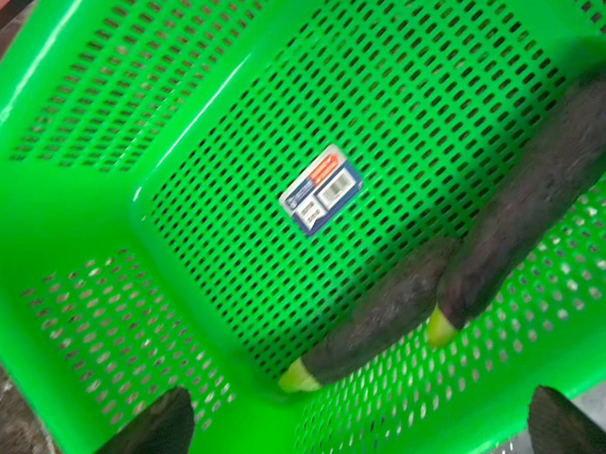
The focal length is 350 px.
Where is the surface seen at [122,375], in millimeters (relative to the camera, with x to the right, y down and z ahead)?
(-108, 84, 239)

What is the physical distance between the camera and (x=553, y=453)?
0.077 metres

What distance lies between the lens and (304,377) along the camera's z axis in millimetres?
240

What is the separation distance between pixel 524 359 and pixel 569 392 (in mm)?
18

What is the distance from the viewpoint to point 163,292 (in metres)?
0.281

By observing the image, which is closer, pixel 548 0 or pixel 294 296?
pixel 548 0

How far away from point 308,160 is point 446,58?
0.107 m

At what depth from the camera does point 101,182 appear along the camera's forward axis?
0.860 ft

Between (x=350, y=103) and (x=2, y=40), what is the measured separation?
11.89 inches

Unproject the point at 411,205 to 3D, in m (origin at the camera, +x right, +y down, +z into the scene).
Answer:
(0.072, -0.013, 0.218)

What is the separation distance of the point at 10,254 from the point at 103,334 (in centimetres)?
6.7

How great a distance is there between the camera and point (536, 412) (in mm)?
85

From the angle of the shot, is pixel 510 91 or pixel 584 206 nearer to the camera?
pixel 584 206

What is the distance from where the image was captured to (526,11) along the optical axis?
17.7 centimetres

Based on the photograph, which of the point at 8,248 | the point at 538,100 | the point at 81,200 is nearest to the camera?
the point at 538,100

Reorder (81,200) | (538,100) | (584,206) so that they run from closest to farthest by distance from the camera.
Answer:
(584,206) < (538,100) < (81,200)

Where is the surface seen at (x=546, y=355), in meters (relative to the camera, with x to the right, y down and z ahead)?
(0.097, 0.048, 0.125)

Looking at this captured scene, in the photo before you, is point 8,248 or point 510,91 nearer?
point 510,91

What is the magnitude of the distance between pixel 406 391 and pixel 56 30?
233mm

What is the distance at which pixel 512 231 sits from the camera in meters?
0.164

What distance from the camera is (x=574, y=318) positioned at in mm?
126

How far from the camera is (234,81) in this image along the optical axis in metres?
0.245

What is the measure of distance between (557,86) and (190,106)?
0.236 m
